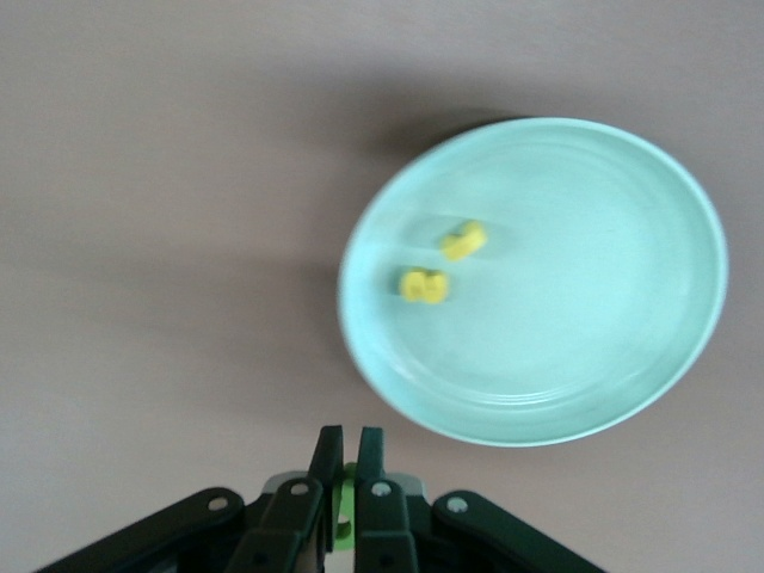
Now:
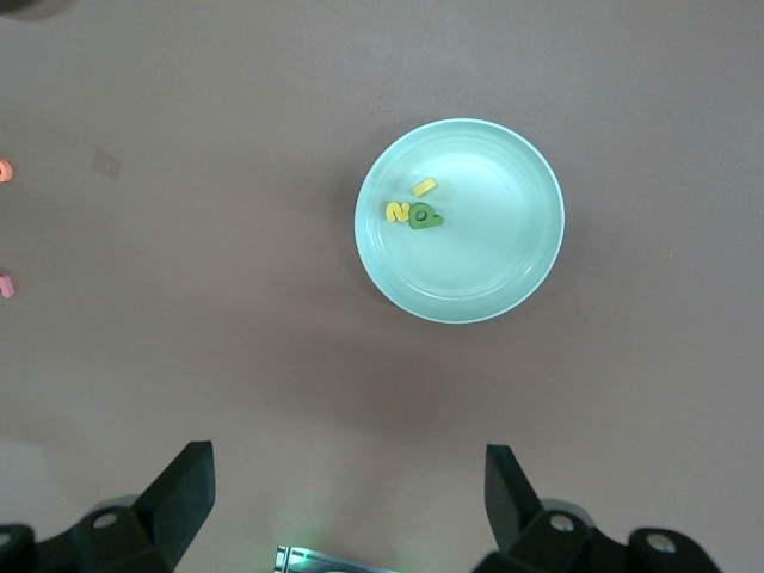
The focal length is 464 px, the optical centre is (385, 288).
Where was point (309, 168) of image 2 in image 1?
[257, 210]
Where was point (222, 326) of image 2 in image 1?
[156, 439]
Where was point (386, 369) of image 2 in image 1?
hidden
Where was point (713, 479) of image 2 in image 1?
out of view
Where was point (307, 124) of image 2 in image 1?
[244, 134]
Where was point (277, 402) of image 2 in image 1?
hidden
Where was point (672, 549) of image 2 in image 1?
on the gripper
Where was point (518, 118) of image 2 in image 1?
[640, 105]
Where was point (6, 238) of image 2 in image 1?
out of view
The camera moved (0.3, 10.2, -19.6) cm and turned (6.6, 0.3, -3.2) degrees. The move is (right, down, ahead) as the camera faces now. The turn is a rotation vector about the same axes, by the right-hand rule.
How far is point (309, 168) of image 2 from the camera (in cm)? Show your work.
In image 1: (257, 210)
Lens distortion: small
Corrected for the turn = (257, 210) rotated by (-6.6, -0.3, 3.2) degrees = (259, 257)
Shift in y = 257 - 168 = 89 px
Pixels from centre = 257 - 288 = -31 px
Depth = (focal length × move down - pixels from centre × move ahead) / shift = (464 × 10.2 - (-31) × (-19.6)) / 89 = (4732.8 - 607.6) / 89 = 4125.2 / 89 = 46.4 cm
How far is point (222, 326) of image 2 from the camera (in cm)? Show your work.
In image 1: (156, 439)
Lens distortion: small
Corrected for the turn = (156, 439) rotated by (-6.6, -0.3, 3.2) degrees = (133, 487)
Shift in y = 487 - 326 = 161 px
Pixels from centre = 487 - 288 = 199 px
Depth = (focal length × move down - pixels from centre × move ahead) / shift = (464 × 10.2 - 199 × (-19.6)) / 161 = (4732.8 - (-3900.4)) / 161 = 8633.2 / 161 = 53.6 cm
